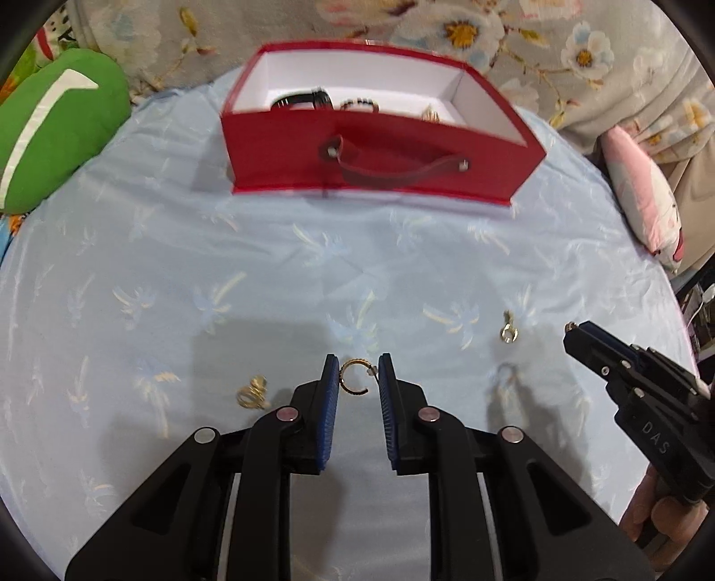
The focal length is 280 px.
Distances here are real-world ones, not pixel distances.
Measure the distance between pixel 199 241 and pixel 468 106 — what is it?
42.5 cm

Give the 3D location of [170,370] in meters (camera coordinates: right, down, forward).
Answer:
(-0.130, 0.056, 0.154)

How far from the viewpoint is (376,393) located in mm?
172

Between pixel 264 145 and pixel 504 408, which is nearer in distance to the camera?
pixel 504 408

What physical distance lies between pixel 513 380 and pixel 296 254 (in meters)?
0.205

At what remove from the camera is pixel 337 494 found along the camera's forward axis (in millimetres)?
135

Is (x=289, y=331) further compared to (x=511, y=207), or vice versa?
(x=511, y=207)

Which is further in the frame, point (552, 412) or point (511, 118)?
point (511, 118)

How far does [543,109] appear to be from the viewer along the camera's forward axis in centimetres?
44.1

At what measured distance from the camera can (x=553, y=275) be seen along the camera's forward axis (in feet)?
0.846

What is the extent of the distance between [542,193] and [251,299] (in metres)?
0.434

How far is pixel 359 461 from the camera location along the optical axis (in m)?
0.148

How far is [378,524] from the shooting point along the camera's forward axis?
127mm

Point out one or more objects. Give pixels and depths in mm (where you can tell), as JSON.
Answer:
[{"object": "pink pillow", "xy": [644, 206]}, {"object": "gold ring", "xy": [253, 392]}, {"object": "gold hoop earring", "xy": [353, 378]}, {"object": "red box", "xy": [380, 157], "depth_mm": 231}, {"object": "black bracelet", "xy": [304, 99]}, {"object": "small gold earring", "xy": [508, 330], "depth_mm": 211}]

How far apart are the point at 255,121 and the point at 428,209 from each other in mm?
182

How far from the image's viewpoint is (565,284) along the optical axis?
0.255m

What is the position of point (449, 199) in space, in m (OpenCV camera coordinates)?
(0.101, -0.099, 0.279)

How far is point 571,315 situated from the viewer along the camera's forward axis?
233 mm
